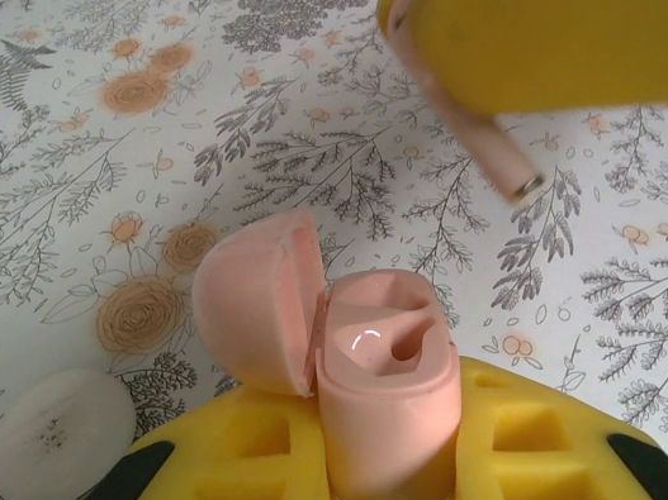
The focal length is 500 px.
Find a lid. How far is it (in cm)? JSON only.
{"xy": [259, 284], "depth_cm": 6.3}
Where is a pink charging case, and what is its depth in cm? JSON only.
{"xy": [364, 342], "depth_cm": 7.4}
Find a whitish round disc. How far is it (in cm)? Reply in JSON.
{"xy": [67, 431], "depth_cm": 18.2}
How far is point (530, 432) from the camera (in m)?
0.069
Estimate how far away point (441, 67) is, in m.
0.057
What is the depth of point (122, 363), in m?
0.219
